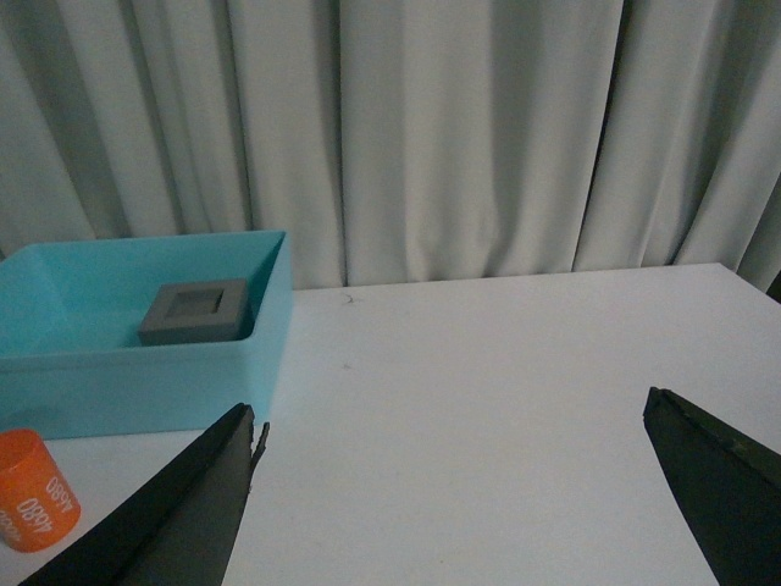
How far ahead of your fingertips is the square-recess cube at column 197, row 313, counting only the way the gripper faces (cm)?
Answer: 33 centimetres
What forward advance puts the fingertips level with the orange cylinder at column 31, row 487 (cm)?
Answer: 14 centimetres
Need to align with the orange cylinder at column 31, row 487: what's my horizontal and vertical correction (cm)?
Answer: 26 centimetres left, 21 centimetres down
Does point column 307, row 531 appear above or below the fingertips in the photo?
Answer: below
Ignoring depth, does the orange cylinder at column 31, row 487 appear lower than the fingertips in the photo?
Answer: yes
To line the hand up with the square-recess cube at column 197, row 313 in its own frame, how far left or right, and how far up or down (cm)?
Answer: 20 centimetres left, 18 centimetres down
